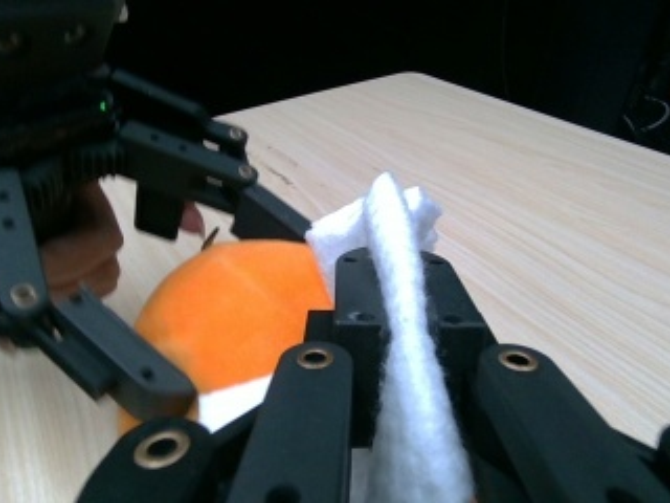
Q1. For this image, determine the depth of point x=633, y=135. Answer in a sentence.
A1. That's 154.1 cm.

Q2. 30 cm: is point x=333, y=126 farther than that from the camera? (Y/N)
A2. Y.

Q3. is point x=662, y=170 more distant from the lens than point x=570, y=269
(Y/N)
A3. Y.

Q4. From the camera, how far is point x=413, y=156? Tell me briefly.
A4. Somewhere near 45.9 cm.

